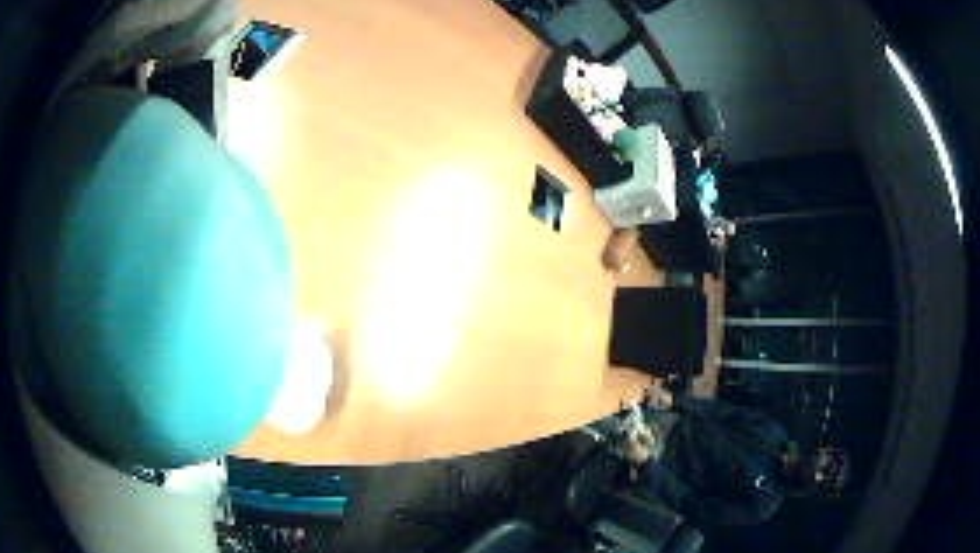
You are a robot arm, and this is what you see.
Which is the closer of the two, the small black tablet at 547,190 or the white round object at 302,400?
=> The white round object.
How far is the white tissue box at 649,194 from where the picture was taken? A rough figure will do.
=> 0.66 meters.
